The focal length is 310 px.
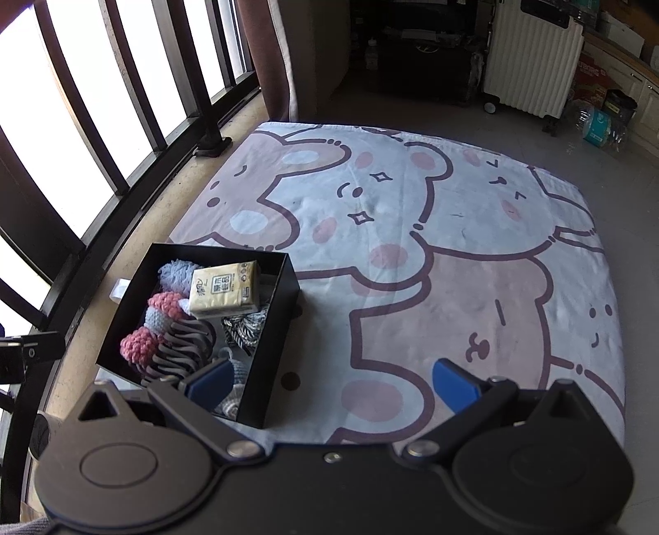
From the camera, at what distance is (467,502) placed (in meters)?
0.039

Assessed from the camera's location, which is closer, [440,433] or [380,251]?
[440,433]

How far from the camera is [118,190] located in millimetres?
415

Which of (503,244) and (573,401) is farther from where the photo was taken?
(503,244)

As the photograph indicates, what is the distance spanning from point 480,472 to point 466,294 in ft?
1.075

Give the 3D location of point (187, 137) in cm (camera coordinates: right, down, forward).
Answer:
(-31.4, -31.4, 53.7)

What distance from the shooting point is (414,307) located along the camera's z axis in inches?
13.41

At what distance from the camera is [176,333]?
30.2cm

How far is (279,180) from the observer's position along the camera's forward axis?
0.478 meters

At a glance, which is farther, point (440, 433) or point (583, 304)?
point (583, 304)

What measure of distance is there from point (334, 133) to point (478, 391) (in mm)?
557

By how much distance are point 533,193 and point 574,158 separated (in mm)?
732

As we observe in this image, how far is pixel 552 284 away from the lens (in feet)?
1.138

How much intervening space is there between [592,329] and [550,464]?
0.407 m

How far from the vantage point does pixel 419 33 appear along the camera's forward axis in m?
0.780

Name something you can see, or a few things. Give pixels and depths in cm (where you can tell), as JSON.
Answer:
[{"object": "white suitcase", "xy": [531, 62], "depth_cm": 70.3}, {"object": "tissue pack", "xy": [225, 290], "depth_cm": 29.5}, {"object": "black window railing", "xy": [149, 125]}, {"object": "bear-print blanket", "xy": [412, 247], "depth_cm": 38.7}, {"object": "brown ridged hair clip", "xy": [185, 346], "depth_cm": 28.9}, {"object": "black open box", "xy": [278, 329], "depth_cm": 30.1}]

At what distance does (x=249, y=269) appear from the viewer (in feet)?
1.010

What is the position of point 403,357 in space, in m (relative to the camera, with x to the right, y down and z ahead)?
(0.070, 0.076, 0.310)
